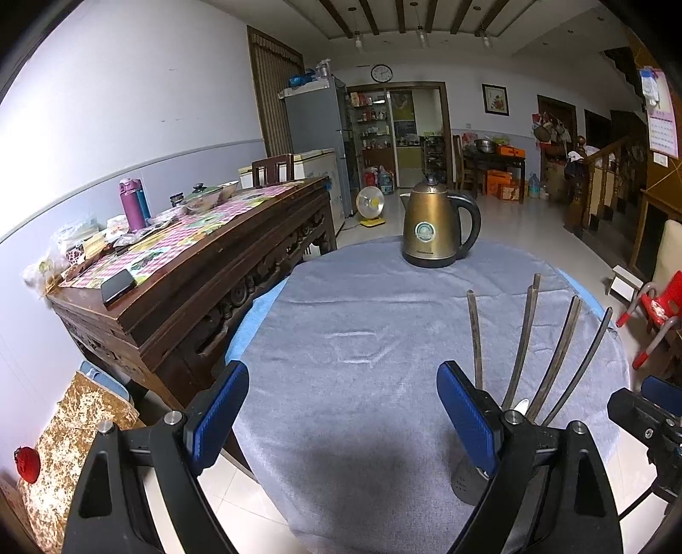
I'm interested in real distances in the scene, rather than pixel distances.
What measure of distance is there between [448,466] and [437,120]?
5131 millimetres

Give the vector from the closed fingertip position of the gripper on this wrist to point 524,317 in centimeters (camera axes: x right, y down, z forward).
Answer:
(14.1, -1.6, 3.2)

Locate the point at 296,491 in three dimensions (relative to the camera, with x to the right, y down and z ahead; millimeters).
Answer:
(-54, 245, 251)

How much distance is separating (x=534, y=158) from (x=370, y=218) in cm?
363.6

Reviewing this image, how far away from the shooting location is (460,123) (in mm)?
3501

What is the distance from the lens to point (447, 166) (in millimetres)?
4056

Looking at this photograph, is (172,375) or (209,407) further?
(172,375)

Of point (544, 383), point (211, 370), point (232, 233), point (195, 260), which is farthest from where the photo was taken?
point (232, 233)

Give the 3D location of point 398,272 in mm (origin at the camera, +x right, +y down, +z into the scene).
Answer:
(149, -53, 660)

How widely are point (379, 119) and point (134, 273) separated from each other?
15.770ft

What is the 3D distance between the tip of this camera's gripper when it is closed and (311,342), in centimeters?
36.1

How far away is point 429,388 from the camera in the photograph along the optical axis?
0.360 m

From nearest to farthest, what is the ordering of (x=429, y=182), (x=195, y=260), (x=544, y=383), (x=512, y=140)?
(x=544, y=383) < (x=195, y=260) < (x=429, y=182) < (x=512, y=140)

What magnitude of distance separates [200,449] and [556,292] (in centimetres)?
71.4

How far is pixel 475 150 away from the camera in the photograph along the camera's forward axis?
3.299m

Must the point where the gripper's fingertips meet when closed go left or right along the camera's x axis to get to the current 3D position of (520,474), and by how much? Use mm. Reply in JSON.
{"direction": "right", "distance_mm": 49}

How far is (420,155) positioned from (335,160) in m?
2.684

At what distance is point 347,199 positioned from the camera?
2.964 meters

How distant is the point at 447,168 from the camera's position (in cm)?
406.9

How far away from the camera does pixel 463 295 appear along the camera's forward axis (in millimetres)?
539

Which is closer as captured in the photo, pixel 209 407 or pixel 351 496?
pixel 209 407

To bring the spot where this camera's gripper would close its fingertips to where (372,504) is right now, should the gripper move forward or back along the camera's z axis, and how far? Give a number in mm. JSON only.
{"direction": "forward", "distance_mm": 96}

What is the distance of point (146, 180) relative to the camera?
3.555 ft

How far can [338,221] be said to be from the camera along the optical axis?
2.695 metres

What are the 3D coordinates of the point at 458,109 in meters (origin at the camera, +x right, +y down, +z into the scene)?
(2.049, -3.176, 3.364)

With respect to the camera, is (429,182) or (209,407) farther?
(429,182)

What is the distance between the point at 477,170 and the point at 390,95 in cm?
205.6
